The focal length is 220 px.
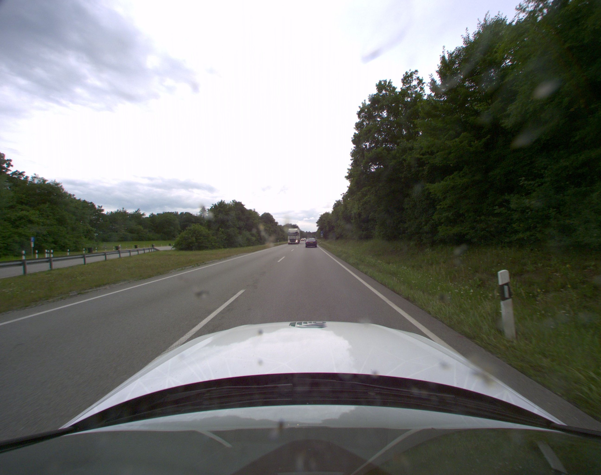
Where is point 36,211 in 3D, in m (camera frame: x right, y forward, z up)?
(-43.02, 36.13, 3.92)

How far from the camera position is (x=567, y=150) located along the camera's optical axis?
21.9 ft

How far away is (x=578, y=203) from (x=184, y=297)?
1090 centimetres

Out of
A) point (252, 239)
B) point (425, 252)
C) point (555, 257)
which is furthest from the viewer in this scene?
point (252, 239)

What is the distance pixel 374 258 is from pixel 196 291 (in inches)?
443

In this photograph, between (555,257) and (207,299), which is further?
(555,257)

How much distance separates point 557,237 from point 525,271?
120cm

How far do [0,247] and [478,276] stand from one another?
45.8 meters

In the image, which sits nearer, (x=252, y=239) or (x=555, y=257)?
(x=555, y=257)

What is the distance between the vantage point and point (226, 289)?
6804 mm

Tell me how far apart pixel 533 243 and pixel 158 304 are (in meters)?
11.5

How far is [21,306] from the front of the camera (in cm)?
524

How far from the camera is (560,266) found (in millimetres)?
5763

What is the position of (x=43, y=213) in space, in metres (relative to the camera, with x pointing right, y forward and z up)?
(-42.35, 36.50, 3.71)

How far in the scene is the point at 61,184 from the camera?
40.1 metres

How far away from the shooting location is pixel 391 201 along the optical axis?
1931 centimetres

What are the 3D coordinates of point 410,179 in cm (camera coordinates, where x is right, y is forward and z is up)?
(706, 1497, 372)

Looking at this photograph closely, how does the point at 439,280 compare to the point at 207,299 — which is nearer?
the point at 207,299

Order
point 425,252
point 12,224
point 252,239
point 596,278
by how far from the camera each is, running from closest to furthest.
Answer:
point 596,278 < point 425,252 < point 12,224 < point 252,239

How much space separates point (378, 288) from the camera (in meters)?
6.52

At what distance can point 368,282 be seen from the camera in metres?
7.49

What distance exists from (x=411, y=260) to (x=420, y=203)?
325 centimetres

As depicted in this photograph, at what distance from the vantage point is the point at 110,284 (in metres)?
8.03
